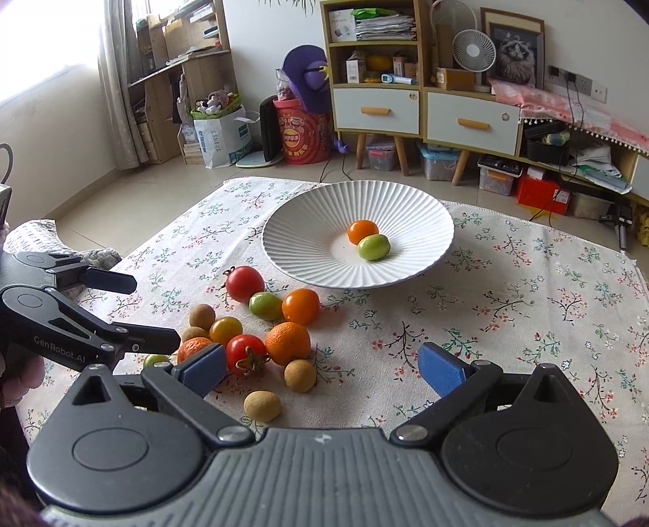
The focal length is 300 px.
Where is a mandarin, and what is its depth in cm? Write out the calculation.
Location: (287, 343)
Endpoints: (267, 350), (309, 335)
Size in the image = √((309 − 267)² + (350 − 335)²) = 45 px
True size ≈ 3.6 cm
Depth = focal length × true size ÷ size in the image = 300 × 3.6 ÷ 45 = 24.0 cm
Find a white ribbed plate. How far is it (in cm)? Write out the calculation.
Location: (308, 239)
Endpoints: (261, 237), (454, 232)
Size in the image = √((454 − 261)² + (237 − 232)²) = 193 px
True size ≈ 20.3 cm
Depth = focal length × true size ÷ size in the image = 300 × 20.3 ÷ 193 = 31.6 cm
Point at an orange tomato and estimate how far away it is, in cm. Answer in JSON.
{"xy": [362, 231], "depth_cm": 33.1}
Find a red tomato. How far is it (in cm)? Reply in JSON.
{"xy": [244, 283], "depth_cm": 29.3}
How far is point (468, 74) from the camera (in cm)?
84.4
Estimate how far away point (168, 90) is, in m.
1.692
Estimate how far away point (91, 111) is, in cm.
151.0
